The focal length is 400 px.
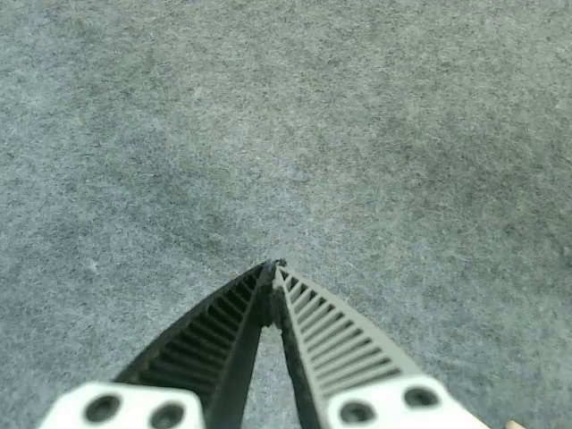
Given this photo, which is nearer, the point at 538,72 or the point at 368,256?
the point at 368,256

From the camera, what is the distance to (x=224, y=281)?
19.3 centimetres

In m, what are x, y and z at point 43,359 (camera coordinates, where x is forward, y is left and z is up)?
(0.176, 0.106, -0.064)

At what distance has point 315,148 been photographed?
0.223m

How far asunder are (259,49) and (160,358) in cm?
20.4

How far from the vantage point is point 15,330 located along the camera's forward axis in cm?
18.0

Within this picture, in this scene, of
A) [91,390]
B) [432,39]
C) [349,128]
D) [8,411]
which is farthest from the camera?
[432,39]

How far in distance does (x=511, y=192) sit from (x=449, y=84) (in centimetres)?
7.4

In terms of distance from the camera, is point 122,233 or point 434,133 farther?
point 434,133

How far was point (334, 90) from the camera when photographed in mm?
237

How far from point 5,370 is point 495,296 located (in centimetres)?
22.7

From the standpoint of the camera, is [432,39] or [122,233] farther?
[432,39]

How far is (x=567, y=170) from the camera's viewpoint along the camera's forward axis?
228 millimetres

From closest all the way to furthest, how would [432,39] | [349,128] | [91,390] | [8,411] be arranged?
1. [91,390]
2. [8,411]
3. [349,128]
4. [432,39]

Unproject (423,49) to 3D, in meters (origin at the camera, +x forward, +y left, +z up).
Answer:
(0.253, -0.086, 0.102)

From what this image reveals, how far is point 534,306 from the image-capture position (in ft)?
0.654

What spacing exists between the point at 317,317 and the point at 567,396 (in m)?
0.160

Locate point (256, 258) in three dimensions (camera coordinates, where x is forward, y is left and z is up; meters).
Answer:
(0.198, 0.014, -0.022)

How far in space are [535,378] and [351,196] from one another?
121mm

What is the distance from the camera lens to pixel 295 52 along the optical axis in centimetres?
24.6

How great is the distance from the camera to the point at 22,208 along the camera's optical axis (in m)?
0.200

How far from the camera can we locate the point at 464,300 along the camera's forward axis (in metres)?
0.198

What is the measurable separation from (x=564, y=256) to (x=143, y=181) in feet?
0.726
